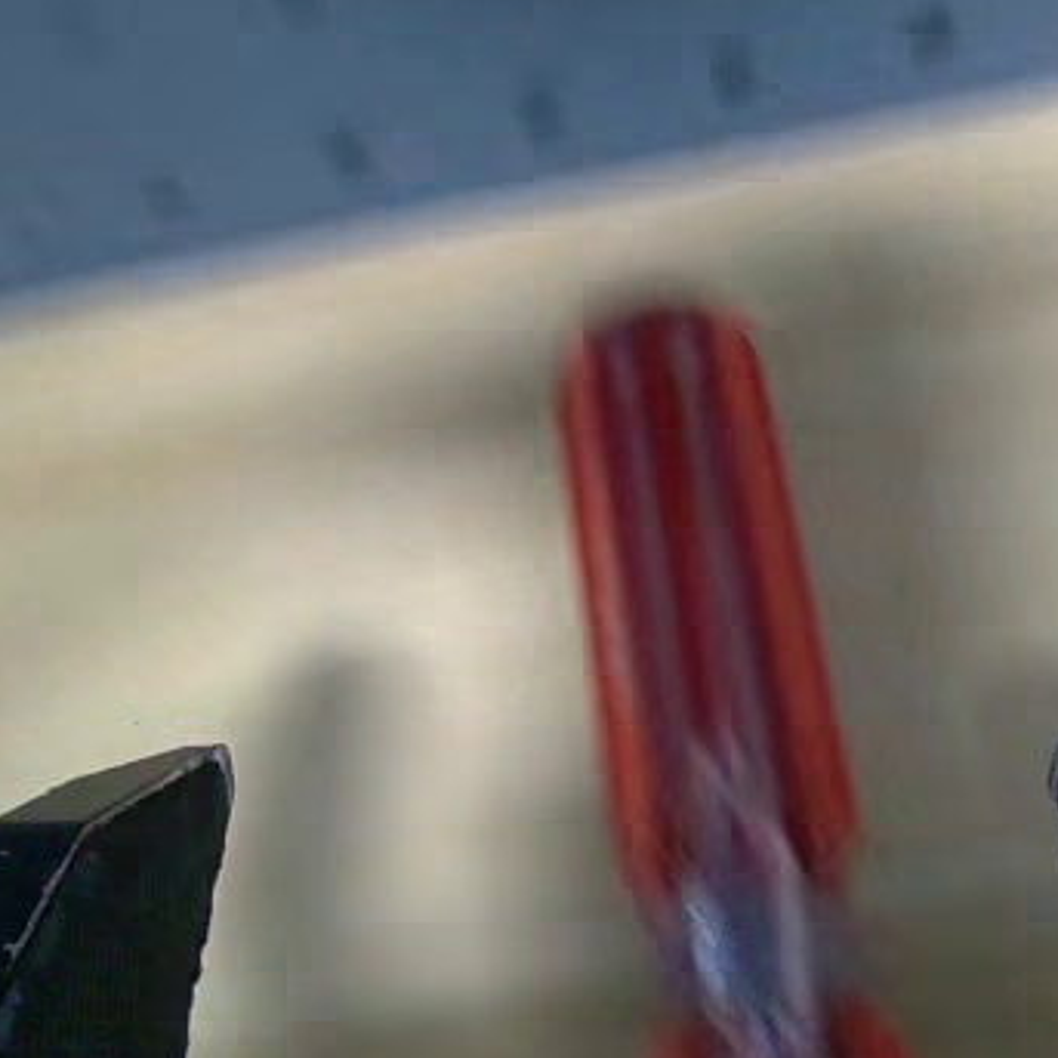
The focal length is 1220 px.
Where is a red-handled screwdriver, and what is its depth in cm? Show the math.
Position in the image: (735, 815)
Edge pixels: (628, 884), (858, 842)
Size in pixels = √((858 − 628)² + (884 − 842)²) = 234 px
Actual size ≈ 2.1 cm
Depth = focal length × actual size / size in pixels = 1220 × 2.1 / 234 = 10.9 cm
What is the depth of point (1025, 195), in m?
0.149
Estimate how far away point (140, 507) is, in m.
0.151
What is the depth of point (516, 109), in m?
0.147
